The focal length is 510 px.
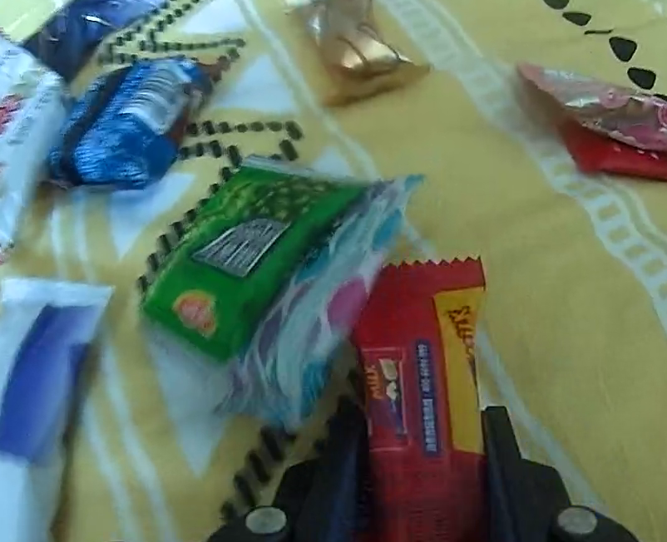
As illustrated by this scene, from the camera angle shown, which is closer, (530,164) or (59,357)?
(59,357)

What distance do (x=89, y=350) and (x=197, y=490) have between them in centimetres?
5.3

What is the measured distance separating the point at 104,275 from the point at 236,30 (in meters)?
0.137

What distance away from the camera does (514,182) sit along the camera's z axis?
16.3cm

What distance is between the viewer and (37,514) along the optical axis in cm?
10.0

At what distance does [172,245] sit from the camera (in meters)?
0.153

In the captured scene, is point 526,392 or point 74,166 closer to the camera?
point 526,392

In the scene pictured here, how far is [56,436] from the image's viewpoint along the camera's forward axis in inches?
4.42

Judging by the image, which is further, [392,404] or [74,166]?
[74,166]

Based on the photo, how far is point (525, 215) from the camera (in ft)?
0.510

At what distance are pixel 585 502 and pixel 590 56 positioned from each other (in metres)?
0.199

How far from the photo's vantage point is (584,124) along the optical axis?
16.5cm

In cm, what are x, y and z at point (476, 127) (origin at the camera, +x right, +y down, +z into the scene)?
(5.1, -5.4, 17.8)

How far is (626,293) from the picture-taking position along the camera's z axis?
13.8cm

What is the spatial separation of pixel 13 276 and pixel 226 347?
0.300ft

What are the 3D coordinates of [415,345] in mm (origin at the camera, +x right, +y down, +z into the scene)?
(18, 16, 109)

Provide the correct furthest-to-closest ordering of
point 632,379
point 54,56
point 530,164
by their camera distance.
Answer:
point 54,56, point 530,164, point 632,379

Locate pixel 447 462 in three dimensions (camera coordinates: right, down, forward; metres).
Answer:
(0.022, 0.038, 0.094)

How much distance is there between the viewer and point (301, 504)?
0.264 feet

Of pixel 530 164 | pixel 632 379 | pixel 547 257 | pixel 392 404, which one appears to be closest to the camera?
pixel 392 404

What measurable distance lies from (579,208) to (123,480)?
16.1 centimetres

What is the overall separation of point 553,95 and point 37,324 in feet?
0.597

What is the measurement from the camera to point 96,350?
0.136 metres
